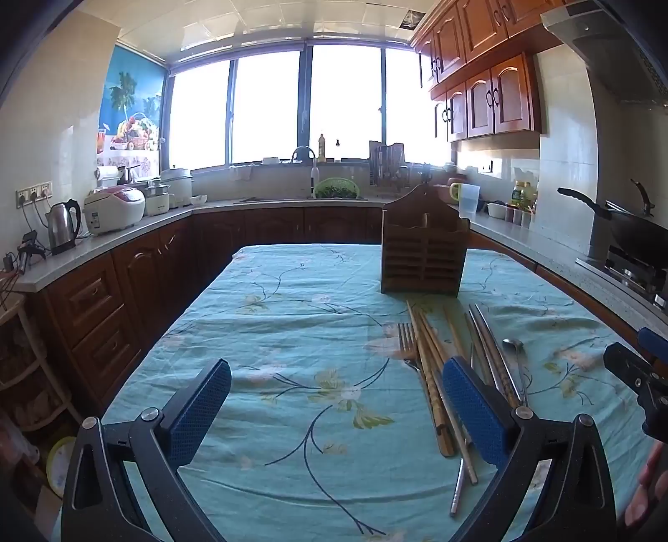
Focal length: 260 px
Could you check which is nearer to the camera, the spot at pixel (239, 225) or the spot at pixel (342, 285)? The spot at pixel (342, 285)
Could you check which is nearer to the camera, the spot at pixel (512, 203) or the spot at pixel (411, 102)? The spot at pixel (512, 203)
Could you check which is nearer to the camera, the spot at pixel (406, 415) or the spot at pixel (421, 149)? The spot at pixel (406, 415)
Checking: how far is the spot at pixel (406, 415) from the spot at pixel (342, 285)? 0.9 feet
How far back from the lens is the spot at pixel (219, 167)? 5.9 feet
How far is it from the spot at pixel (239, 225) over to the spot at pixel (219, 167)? 2.8 feet
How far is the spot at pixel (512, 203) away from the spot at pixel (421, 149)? 3.3 feet
